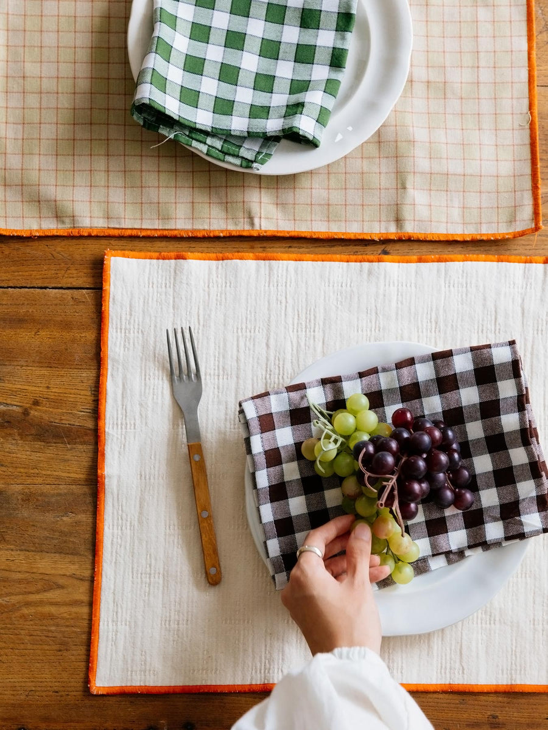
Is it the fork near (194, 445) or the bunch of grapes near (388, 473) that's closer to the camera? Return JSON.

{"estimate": "bunch of grapes"}

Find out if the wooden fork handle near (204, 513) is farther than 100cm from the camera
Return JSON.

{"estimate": false}

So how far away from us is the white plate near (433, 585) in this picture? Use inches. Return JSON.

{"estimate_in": 28.7}

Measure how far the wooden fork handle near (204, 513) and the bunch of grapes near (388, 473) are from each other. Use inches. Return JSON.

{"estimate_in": 7.0}

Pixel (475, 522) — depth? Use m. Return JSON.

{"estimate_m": 0.714}

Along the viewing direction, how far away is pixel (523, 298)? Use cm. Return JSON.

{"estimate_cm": 78.1}

